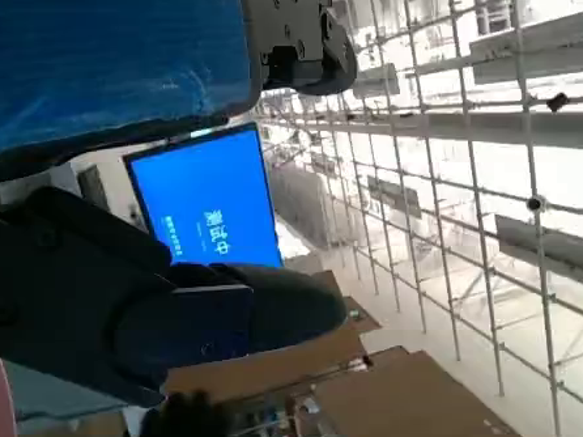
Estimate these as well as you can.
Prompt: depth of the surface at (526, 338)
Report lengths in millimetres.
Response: 3745 mm

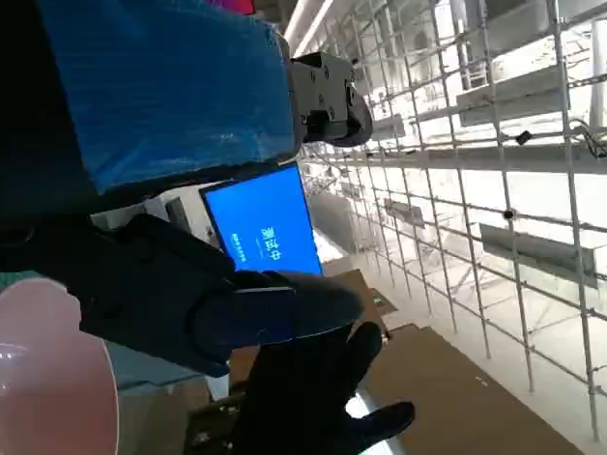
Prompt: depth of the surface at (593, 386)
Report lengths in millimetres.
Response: 2737 mm

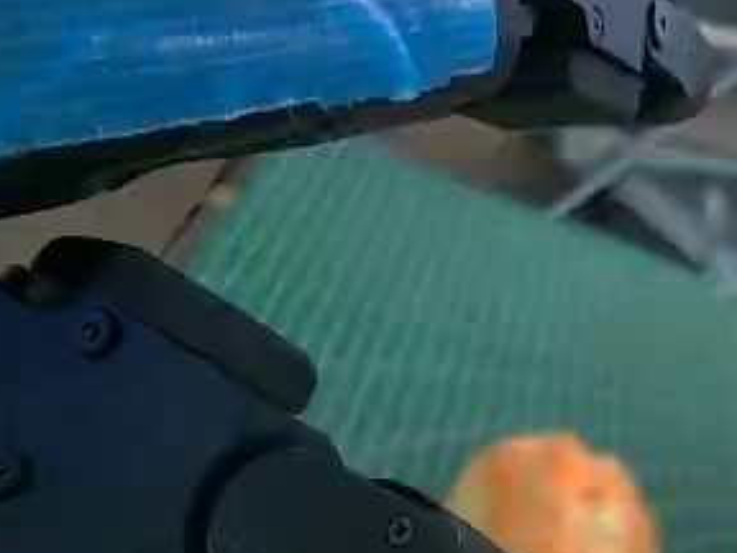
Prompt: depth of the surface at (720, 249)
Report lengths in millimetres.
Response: 1461 mm

